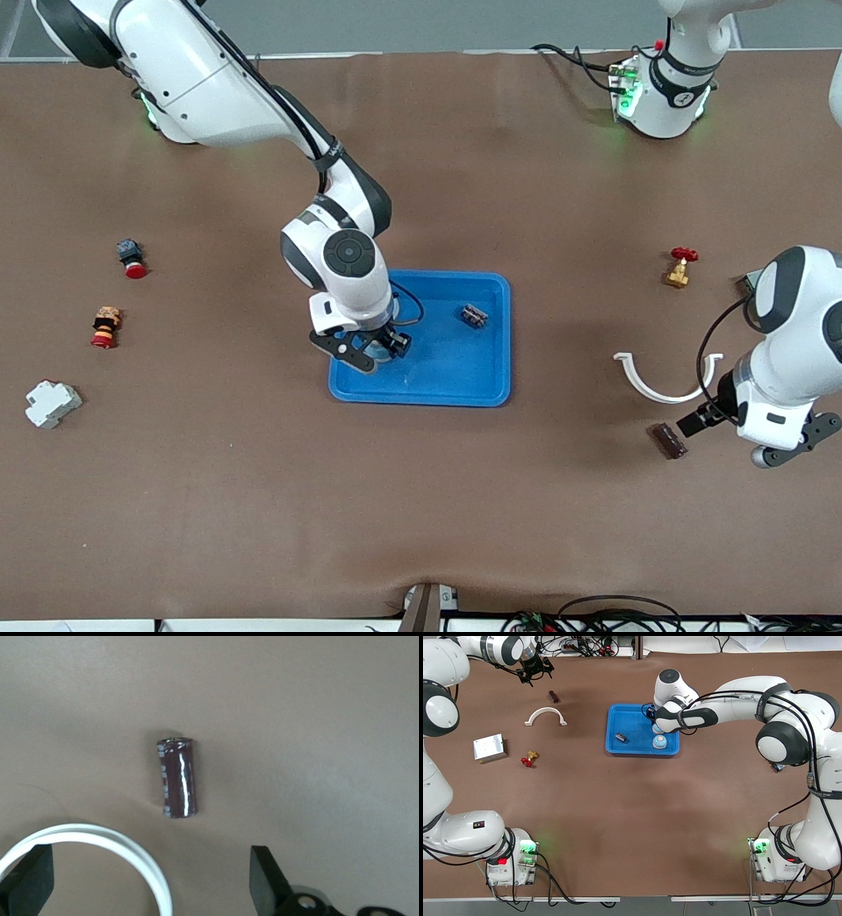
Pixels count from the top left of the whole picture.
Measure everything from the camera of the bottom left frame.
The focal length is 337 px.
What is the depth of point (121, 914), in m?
0.299
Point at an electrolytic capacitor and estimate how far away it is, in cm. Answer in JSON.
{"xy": [177, 776], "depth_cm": 26.4}
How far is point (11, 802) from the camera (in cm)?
28.8
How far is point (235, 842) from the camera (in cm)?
29.6
